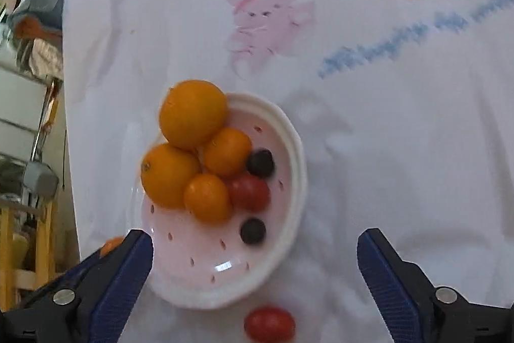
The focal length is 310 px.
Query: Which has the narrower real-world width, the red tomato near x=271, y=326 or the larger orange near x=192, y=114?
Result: The red tomato.
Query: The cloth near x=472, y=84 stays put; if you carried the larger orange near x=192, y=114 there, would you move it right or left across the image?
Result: Right.
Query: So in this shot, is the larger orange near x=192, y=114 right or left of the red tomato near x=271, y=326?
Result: Left.
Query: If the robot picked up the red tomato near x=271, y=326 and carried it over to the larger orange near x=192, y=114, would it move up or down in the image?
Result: Up.
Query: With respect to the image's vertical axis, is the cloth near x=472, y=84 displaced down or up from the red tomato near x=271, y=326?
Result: Up.
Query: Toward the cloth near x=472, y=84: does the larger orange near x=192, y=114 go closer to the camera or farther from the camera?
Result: Closer.
